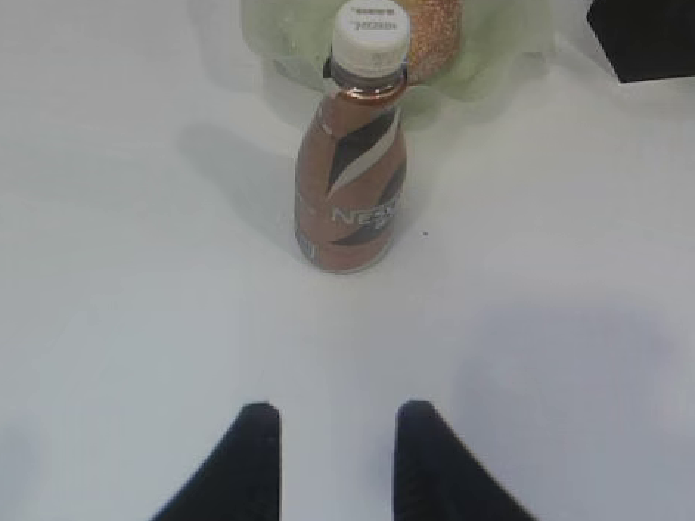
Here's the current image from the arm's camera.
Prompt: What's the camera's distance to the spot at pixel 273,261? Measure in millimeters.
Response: ~426 millimeters.

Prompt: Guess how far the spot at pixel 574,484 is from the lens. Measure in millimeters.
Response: ~372 millimeters.

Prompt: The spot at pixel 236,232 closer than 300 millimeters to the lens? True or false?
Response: False.

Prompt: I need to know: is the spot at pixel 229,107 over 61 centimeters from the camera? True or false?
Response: False.

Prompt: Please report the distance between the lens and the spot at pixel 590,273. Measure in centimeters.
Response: ~44.0 centimeters.

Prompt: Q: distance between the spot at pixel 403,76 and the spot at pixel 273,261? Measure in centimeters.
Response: ~15.1 centimeters.

